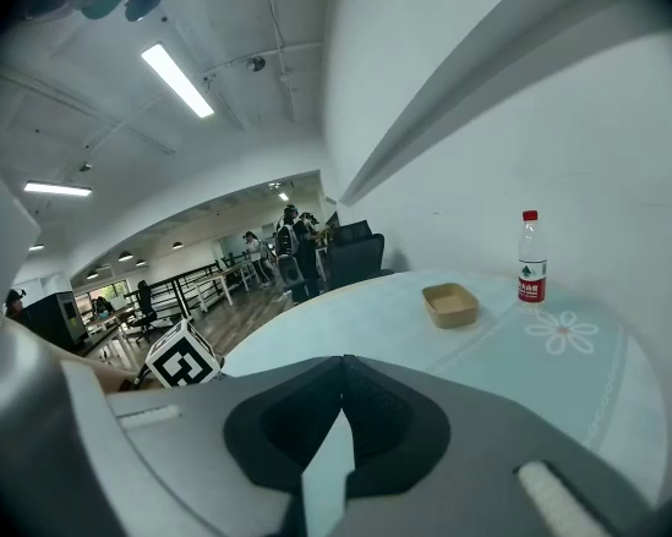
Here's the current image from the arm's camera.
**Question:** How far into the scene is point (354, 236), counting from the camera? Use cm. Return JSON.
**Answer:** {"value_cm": 155.9}

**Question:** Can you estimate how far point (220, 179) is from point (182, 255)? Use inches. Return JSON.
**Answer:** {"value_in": 120.8}

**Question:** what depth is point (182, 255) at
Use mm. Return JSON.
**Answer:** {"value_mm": 4438}

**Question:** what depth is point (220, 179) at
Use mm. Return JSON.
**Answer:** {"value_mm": 2802}

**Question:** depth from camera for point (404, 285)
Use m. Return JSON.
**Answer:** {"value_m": 0.699}

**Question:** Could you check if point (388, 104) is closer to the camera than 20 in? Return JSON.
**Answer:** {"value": false}

